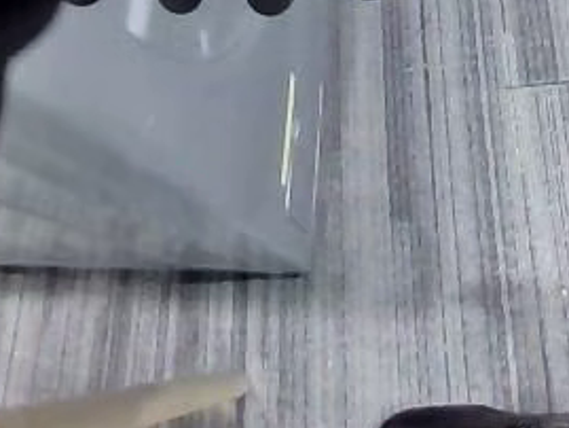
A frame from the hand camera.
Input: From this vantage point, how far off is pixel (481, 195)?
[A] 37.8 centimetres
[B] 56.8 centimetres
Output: [B] 56.8 centimetres
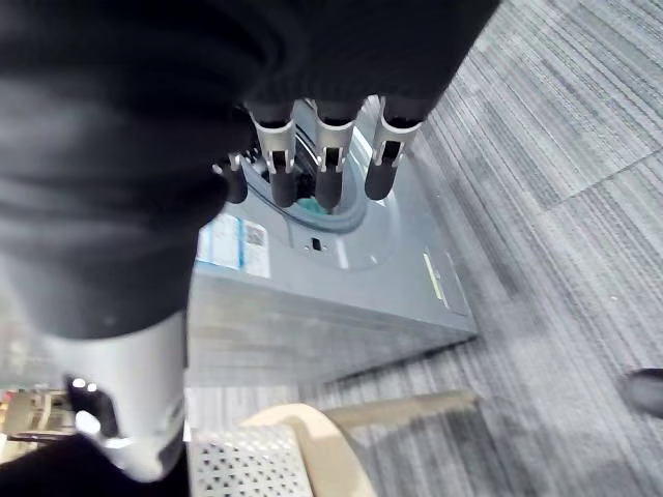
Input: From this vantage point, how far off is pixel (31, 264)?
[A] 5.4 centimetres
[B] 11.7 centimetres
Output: [A] 5.4 centimetres
